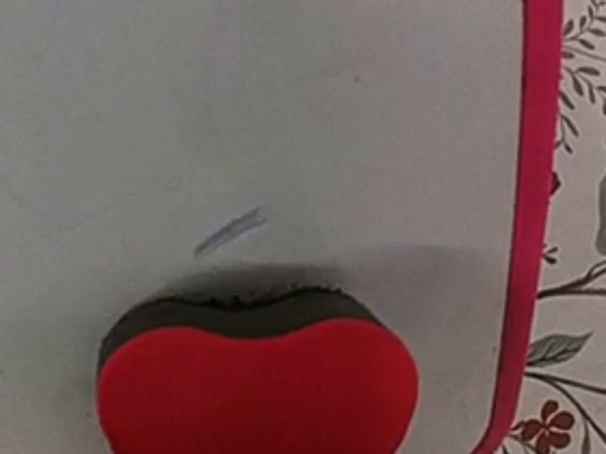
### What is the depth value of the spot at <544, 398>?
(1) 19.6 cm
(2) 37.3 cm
1

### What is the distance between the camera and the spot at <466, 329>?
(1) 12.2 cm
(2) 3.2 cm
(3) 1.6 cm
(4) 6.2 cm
1

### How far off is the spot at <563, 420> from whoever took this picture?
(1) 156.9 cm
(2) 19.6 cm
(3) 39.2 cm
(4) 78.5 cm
2

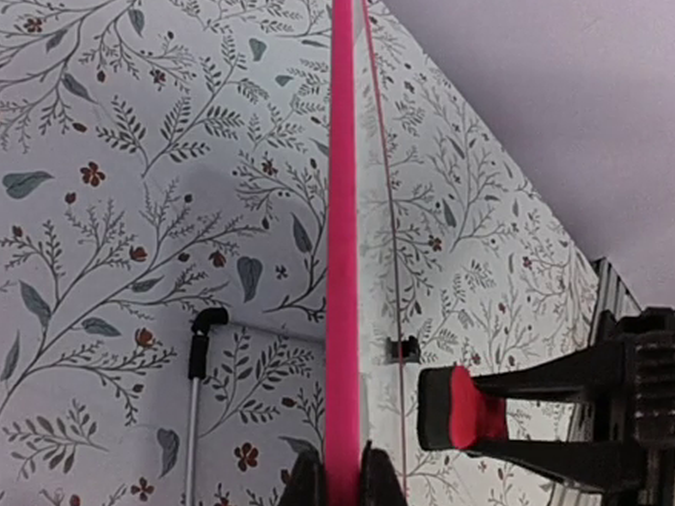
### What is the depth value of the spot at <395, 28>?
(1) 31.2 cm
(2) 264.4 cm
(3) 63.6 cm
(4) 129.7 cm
3

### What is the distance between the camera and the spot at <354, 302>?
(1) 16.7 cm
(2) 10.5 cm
2

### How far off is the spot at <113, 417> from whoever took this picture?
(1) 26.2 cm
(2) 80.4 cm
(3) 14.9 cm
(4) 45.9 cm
1

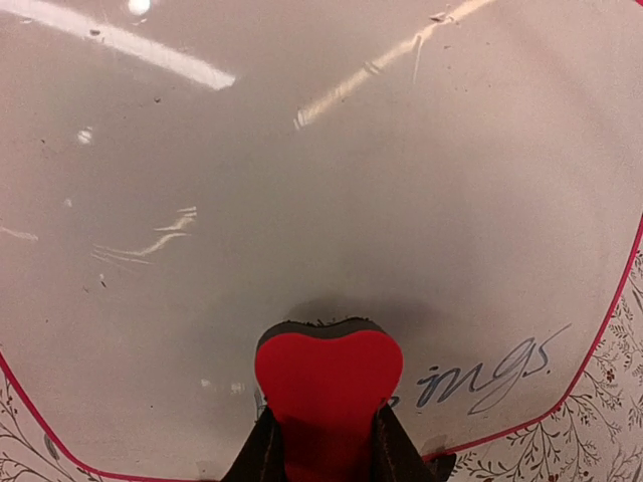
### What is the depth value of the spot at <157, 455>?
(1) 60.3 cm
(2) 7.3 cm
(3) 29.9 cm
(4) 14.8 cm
4

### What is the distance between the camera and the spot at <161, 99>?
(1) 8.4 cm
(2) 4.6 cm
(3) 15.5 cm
1

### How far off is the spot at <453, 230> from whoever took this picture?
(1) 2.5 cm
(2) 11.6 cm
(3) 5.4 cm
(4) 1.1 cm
2

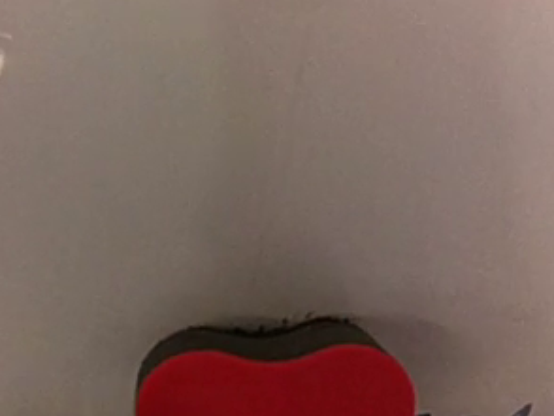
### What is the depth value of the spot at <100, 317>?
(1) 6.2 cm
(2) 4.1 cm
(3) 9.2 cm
3

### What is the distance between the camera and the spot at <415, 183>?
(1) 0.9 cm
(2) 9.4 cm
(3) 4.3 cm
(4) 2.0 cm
2

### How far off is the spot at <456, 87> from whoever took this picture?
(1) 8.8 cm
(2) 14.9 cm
1

